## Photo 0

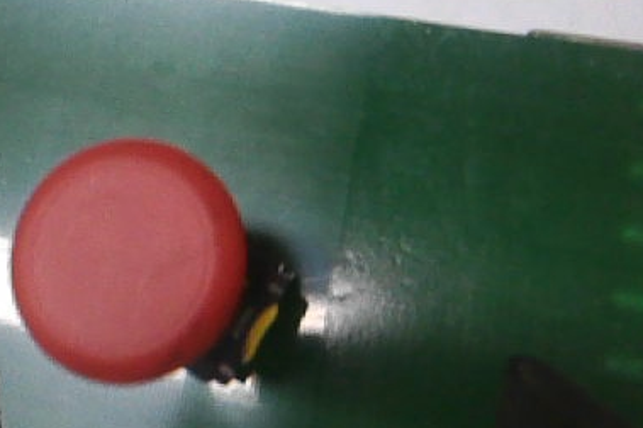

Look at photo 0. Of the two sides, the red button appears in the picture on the left.
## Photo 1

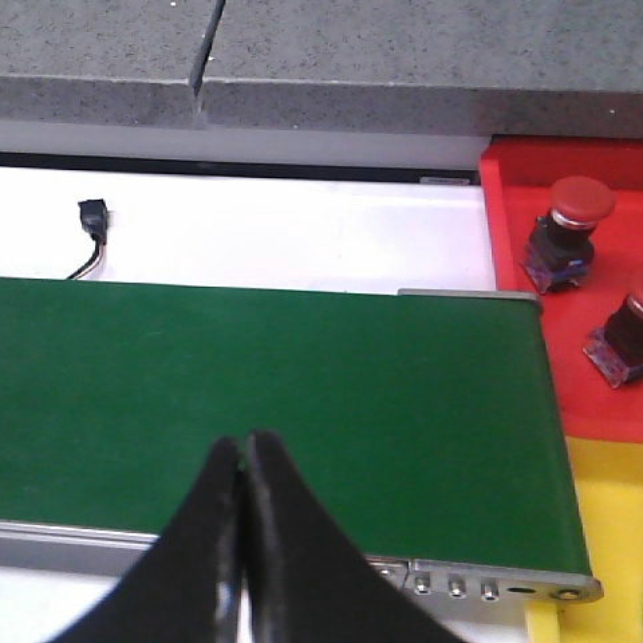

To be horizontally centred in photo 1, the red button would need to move left.
